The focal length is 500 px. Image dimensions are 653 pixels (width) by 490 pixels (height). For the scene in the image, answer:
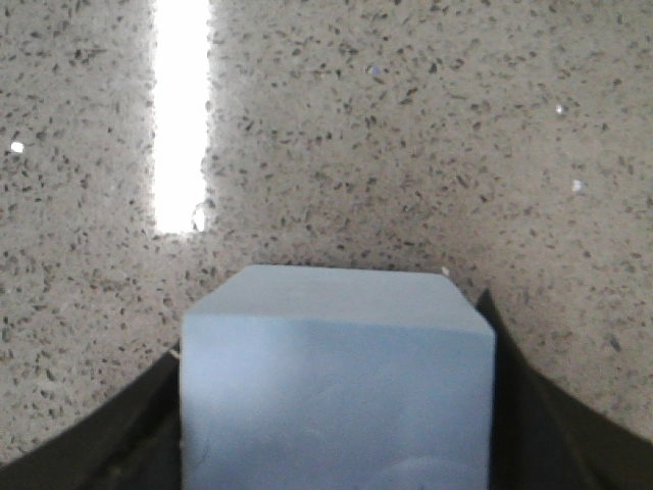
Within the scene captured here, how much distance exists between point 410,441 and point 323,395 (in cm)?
1.9

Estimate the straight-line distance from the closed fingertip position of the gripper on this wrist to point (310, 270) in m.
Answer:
0.034

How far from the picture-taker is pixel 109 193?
0.479 feet

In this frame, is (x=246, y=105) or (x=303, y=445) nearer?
(x=303, y=445)

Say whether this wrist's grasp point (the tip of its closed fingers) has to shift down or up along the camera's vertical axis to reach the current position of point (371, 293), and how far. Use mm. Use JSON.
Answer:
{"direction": "up", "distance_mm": 18}

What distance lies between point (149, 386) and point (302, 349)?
2.8 centimetres

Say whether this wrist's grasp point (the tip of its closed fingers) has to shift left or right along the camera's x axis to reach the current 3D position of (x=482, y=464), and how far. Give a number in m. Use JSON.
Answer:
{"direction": "right", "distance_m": 0.026}

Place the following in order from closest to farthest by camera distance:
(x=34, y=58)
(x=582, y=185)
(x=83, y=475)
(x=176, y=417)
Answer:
(x=83, y=475), (x=176, y=417), (x=34, y=58), (x=582, y=185)

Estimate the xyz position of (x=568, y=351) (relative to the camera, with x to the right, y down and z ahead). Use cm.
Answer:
(8.1, 3.9, 16.8)

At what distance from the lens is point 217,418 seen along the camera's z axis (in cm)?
9.3

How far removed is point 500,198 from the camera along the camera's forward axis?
0.159 metres

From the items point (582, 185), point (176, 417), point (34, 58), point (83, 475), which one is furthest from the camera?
point (582, 185)

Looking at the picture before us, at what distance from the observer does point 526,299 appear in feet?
0.539

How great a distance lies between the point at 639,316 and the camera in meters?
0.169

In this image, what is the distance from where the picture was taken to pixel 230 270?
0.152 meters

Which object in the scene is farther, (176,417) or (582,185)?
(582,185)

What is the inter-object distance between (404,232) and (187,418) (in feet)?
0.290

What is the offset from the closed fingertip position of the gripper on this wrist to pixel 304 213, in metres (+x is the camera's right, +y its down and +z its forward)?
(-0.009, -0.038, 0.036)

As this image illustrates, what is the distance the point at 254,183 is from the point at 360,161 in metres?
0.033

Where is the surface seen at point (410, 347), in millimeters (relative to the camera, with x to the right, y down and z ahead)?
(16, 21, 92)

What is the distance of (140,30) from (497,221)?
12.0 centimetres

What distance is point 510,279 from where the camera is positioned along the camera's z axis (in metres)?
0.163

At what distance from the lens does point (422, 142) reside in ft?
0.505

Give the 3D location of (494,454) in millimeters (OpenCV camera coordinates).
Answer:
(33, 42, 97)

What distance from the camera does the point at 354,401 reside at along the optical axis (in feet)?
0.311

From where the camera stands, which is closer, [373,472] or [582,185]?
[373,472]

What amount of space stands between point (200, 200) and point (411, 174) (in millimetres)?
64
